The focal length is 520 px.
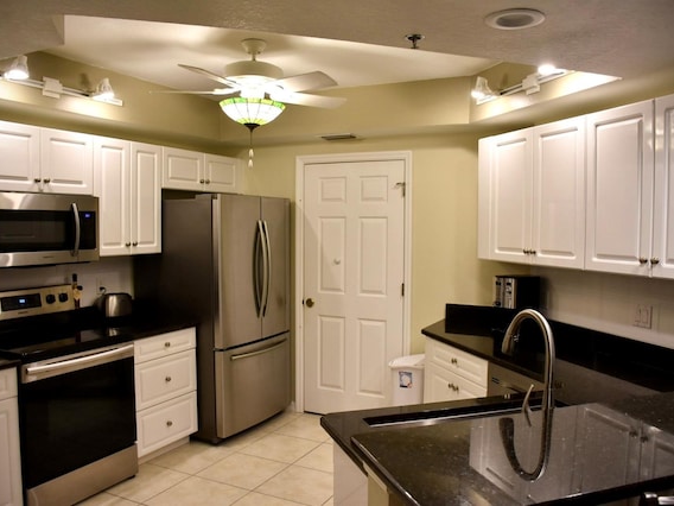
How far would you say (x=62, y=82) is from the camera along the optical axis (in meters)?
3.19

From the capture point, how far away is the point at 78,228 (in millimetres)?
3216

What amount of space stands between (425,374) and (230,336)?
1430 millimetres

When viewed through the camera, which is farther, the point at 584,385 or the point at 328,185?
the point at 328,185

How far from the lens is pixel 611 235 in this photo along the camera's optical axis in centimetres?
255

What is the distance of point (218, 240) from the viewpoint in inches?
146

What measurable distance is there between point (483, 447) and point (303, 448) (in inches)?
110

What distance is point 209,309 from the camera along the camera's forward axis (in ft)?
12.4

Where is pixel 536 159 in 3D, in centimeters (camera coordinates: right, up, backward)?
(118, 55, -304)

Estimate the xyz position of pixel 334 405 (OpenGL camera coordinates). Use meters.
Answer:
(-0.02, -1.30, -4.42)

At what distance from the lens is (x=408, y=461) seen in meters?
1.20

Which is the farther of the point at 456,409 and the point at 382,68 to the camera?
the point at 382,68

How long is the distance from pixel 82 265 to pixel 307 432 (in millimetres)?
2109

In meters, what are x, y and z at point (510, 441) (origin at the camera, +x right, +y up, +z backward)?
(0.44, -0.47, -1.29)

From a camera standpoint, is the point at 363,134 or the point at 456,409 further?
the point at 363,134

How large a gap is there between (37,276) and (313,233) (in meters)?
2.07

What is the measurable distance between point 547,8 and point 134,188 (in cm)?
293

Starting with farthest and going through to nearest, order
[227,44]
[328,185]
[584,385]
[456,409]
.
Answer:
[328,185], [227,44], [584,385], [456,409]

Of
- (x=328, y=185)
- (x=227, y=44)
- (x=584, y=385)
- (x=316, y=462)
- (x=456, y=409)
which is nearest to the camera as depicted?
(x=456, y=409)

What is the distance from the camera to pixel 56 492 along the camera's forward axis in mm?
2841

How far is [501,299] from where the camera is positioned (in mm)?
3500

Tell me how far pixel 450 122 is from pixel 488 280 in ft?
3.91

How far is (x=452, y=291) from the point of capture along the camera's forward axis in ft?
13.0
